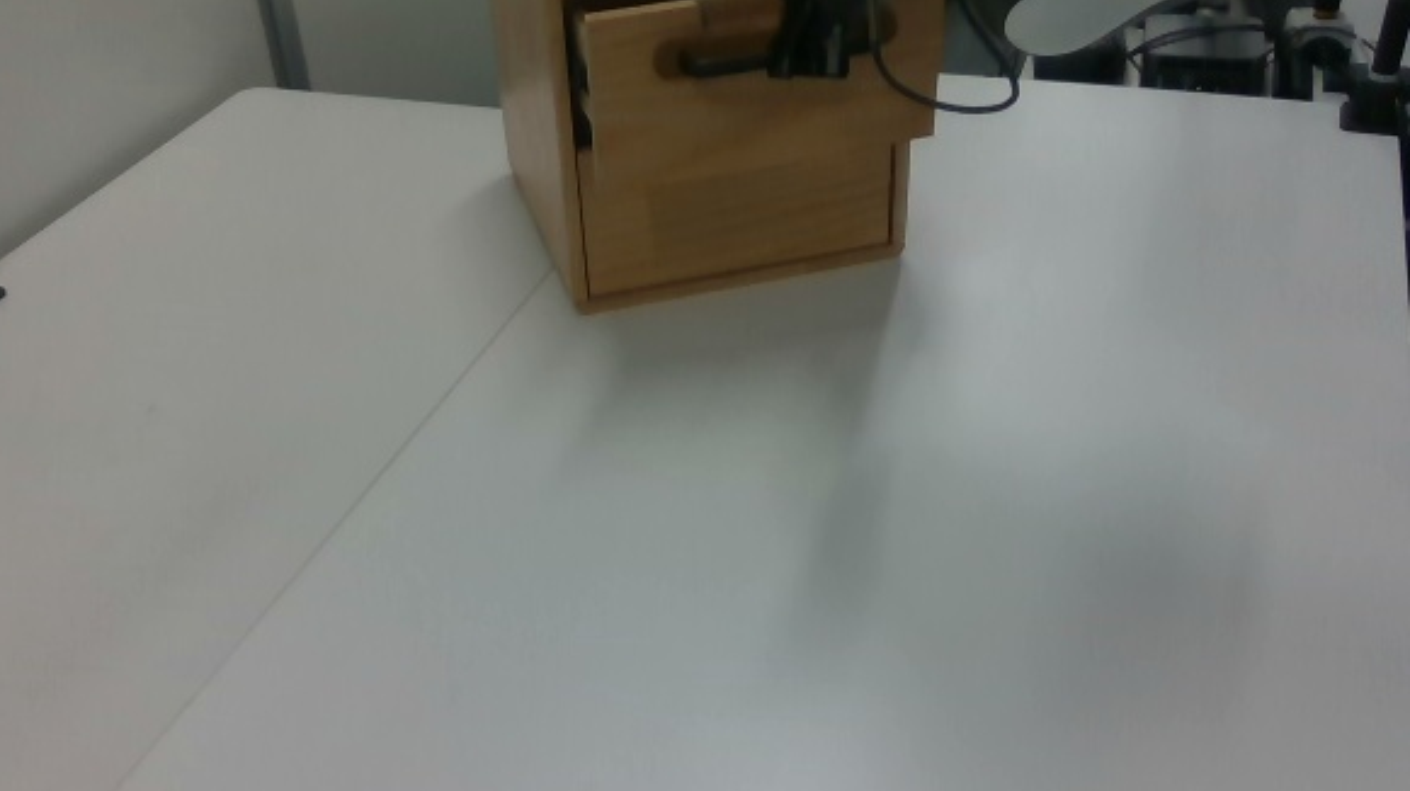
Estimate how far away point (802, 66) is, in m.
1.123
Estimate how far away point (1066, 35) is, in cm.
91.7
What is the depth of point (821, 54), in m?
1.106
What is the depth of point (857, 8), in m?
1.067
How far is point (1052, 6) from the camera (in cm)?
89.8
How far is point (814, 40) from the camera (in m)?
1.134
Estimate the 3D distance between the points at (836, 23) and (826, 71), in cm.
3.6
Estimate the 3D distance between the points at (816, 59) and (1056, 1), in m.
0.235
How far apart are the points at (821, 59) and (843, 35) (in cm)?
2.4
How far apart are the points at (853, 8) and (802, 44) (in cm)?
9.1
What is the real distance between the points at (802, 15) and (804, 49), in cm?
4.7
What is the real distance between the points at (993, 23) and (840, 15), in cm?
16.4
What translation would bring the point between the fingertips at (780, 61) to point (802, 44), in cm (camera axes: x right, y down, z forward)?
1.2, 0.0, -4.9
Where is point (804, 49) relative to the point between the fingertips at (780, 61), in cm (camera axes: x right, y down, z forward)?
1.4, 0.5, -5.2
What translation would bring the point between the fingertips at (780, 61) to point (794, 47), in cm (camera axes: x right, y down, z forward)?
0.5, 0.5, -6.0
